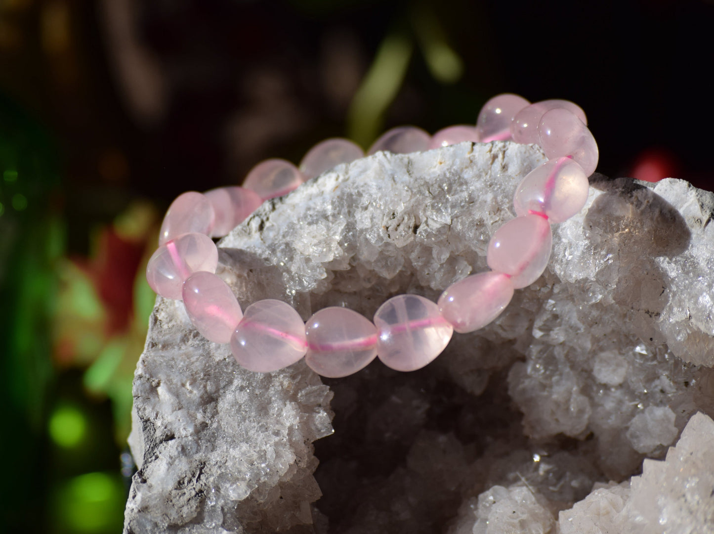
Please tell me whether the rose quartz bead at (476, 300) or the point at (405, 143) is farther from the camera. point at (405, 143)
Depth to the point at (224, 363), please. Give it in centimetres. 15.0
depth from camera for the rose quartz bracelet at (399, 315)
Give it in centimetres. 14.0
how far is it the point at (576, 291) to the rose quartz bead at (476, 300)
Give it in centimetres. 2.0
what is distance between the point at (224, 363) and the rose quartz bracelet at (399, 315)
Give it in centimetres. 2.9
